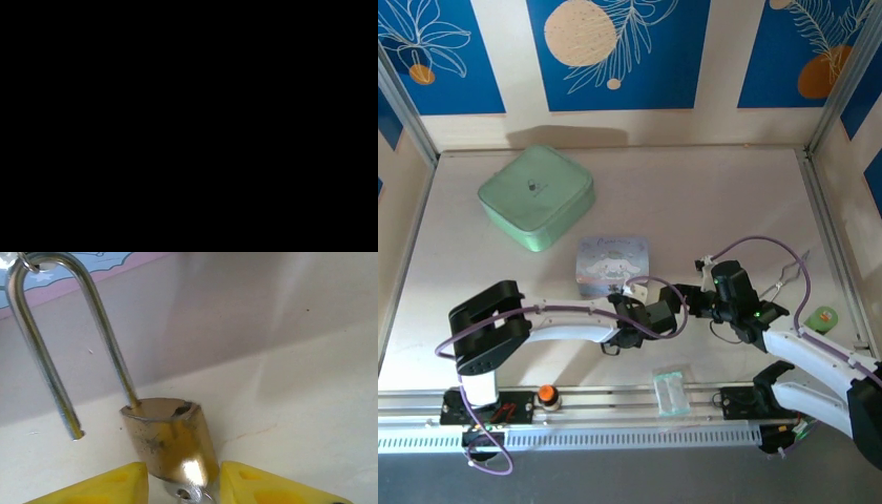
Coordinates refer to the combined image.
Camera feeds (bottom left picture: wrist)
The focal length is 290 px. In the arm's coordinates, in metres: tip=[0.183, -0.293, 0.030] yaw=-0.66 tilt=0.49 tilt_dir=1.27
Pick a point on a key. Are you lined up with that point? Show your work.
Key: at (189, 492)
Where the gripper would land: (183, 476)
Gap right in the picture: about 0.001 m
Gap up in the picture: about -0.008 m
Picture right, in the arm's axes = (cos(yaw), sin(yaw)) = (cos(-0.66), sin(-0.66)) = (0.790, -0.613)
Picture up, in the arm's axes = (-sin(yaw), cos(yaw)) = (0.613, 0.790)
Move = gap right * picture right + gap up * picture up = 0.001 * (0.790, -0.613) + (-0.008) * (0.613, 0.790) = (-0.004, -0.007) m
New position = tip + move = (0.183, -0.293) + (-0.004, -0.007) = (0.179, -0.300) m
Distance to move = sqrt((-0.004)^2 + (-0.007)^2) = 0.008 m
Lined up (within 0.02 m)? 0.008 < 0.02, so yes
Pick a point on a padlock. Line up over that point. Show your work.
Padlock: at (172, 444)
Where the gripper would land: (183, 476)
Gap right in the picture: about -0.003 m
Gap up in the picture: about 0.012 m
Picture right, in the arm's axes = (cos(yaw), sin(yaw)) = (cos(-0.66), sin(-0.66)) = (0.790, -0.613)
Picture up, in the arm's axes = (-sin(yaw), cos(yaw)) = (0.613, 0.790)
Move = gap right * picture right + gap up * picture up = -0.003 * (0.790, -0.613) + 0.012 * (0.613, 0.790) = (0.005, 0.011) m
New position = tip + move = (0.183, -0.293) + (0.005, 0.011) = (0.188, -0.282) m
Distance to move = sqrt(0.005^2 + 0.011^2) = 0.012 m
Already lined up (within 0.02 m)? 0.012 < 0.02, so yes
